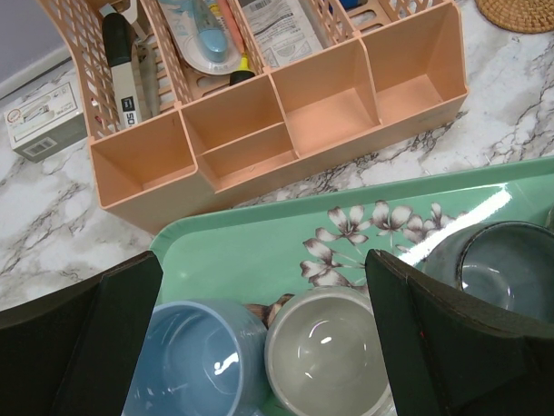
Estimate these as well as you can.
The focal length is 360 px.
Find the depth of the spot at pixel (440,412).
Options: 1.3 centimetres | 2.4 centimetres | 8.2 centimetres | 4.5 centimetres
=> 8.2 centimetres
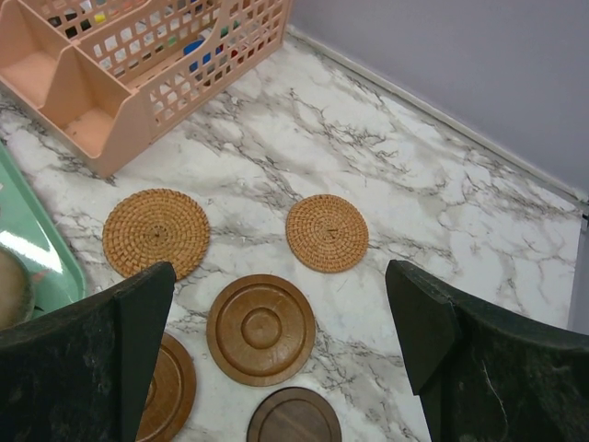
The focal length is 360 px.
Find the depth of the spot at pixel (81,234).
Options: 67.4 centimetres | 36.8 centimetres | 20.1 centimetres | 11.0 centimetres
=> 36.8 centimetres
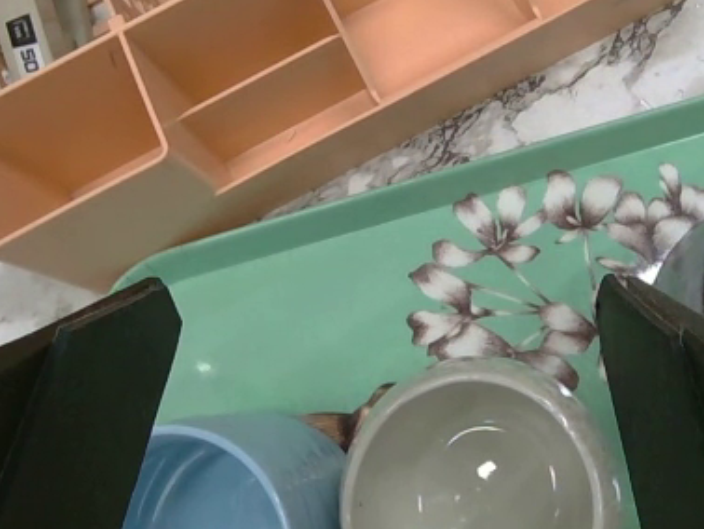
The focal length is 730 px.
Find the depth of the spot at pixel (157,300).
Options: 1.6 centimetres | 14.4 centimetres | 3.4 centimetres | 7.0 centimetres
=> 14.4 centimetres
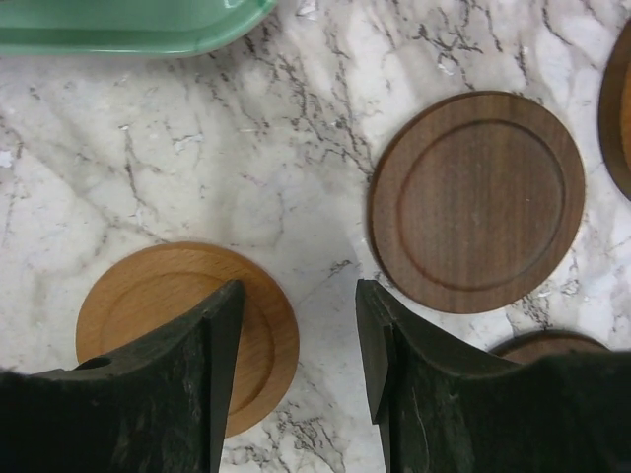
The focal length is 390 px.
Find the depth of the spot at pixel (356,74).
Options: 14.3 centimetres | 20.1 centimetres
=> 14.3 centimetres
